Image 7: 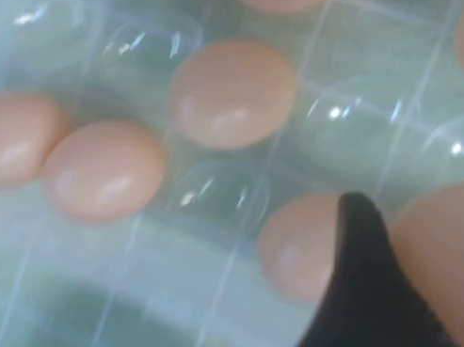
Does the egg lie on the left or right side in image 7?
left

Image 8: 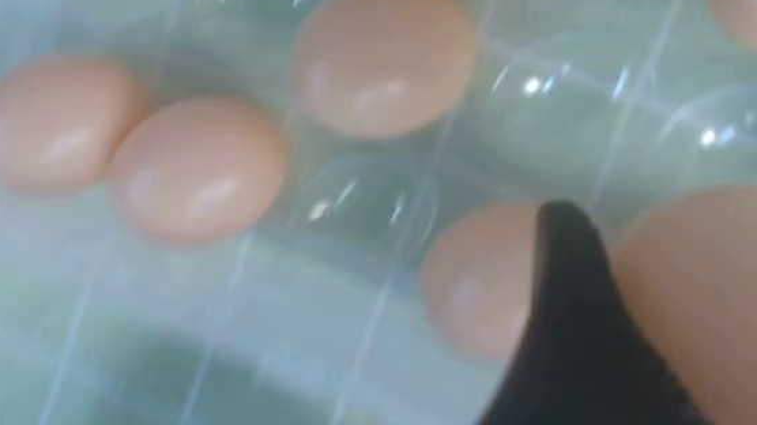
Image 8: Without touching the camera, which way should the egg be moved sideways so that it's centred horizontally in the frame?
right

